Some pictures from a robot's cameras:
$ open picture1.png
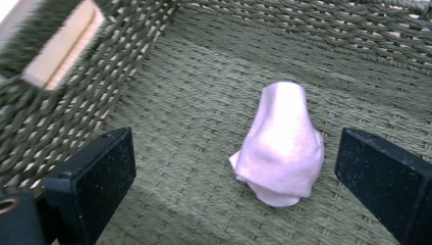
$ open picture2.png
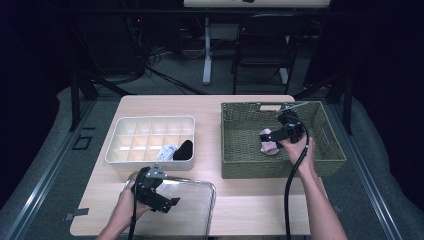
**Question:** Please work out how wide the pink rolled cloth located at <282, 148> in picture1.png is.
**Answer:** About 61 millimetres

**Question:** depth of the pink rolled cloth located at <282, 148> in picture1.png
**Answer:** About 157 millimetres

